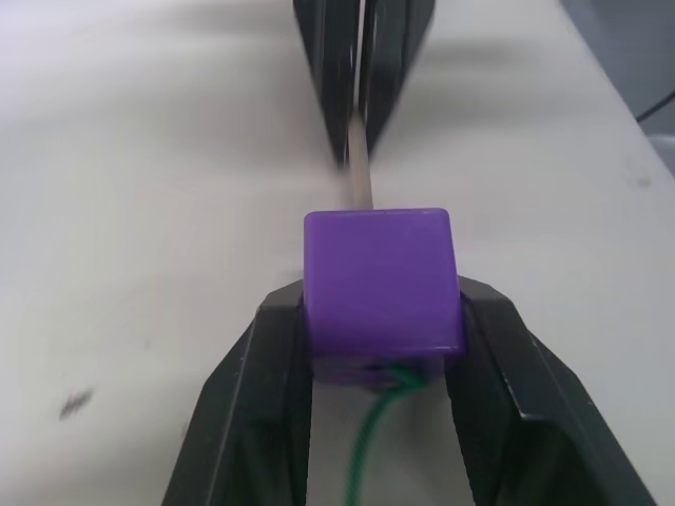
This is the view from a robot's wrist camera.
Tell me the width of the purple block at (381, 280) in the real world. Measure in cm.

2.8

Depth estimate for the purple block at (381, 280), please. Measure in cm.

7.6

